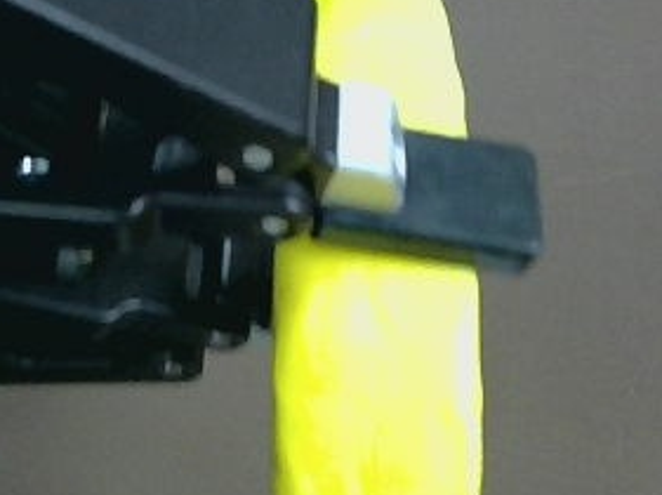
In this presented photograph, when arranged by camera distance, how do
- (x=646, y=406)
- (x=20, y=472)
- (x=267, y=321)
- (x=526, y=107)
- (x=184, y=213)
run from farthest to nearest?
(x=20, y=472) → (x=526, y=107) → (x=646, y=406) → (x=267, y=321) → (x=184, y=213)

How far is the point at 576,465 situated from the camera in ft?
1.48

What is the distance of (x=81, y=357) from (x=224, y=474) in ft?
1.12

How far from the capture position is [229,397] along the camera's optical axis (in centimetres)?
54.0

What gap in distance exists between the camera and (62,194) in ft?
0.55

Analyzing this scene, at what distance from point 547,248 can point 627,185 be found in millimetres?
43

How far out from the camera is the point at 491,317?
483mm

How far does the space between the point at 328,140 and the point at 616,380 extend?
0.32 metres

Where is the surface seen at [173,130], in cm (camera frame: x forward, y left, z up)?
(15.6, 2.3, 1.7)

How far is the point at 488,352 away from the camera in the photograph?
1.574 ft

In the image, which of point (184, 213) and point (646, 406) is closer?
point (184, 213)

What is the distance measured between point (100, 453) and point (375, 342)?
41.8 centimetres

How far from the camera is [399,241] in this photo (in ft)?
0.59

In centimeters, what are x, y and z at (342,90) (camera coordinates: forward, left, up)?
(17.1, -0.2, 2.5)

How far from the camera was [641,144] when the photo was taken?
469 millimetres

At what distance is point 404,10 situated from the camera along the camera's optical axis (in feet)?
0.66

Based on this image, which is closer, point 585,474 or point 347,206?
point 347,206

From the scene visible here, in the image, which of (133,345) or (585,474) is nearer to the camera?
(133,345)

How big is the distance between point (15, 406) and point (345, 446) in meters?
0.47

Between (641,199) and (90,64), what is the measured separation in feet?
1.18

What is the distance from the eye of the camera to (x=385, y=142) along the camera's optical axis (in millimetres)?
171

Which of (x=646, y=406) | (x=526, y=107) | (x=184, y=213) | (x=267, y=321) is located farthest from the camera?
(x=526, y=107)

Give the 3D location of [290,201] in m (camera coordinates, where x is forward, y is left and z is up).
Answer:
(0.168, 0.006, 0.007)
